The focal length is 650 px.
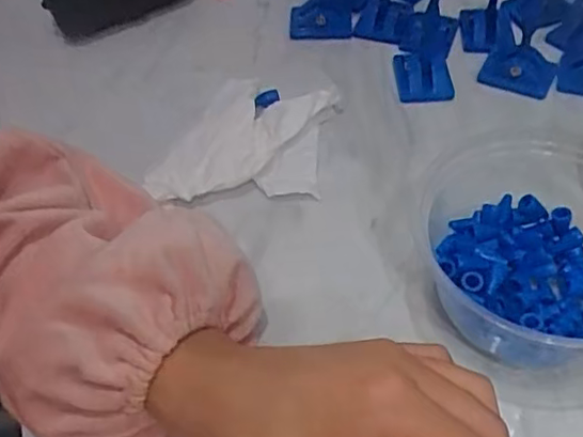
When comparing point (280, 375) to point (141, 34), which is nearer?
point (280, 375)

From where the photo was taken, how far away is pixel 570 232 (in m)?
0.317

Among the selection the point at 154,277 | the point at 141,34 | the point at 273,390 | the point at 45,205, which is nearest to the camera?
the point at 273,390

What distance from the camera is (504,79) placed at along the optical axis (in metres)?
0.413

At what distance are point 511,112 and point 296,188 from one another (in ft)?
0.482

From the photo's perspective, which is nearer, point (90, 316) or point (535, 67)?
point (90, 316)

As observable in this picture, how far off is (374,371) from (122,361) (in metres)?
0.095

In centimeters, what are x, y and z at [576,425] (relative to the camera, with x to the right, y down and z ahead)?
(12.3, 9.0, 28.0)

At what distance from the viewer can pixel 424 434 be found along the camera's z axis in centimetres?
22.0

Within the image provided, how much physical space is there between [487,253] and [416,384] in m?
0.102

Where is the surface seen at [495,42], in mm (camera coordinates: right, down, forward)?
(133, -115, 424)

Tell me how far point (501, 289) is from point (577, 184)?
102 millimetres

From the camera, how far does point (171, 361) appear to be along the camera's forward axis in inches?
9.71

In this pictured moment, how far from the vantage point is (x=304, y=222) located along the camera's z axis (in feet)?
1.174

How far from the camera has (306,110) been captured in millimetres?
390

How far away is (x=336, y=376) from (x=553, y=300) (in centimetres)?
13.2

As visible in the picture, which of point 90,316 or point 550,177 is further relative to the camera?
point 550,177

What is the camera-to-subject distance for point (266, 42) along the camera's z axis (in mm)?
456

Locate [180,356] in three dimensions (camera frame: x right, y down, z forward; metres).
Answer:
(-0.043, 0.053, 0.250)

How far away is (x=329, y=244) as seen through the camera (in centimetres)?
34.8

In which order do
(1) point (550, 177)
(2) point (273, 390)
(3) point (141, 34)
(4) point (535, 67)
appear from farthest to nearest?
(3) point (141, 34) → (4) point (535, 67) → (1) point (550, 177) → (2) point (273, 390)

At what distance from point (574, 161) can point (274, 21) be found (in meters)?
0.225

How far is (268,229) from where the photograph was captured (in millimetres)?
354
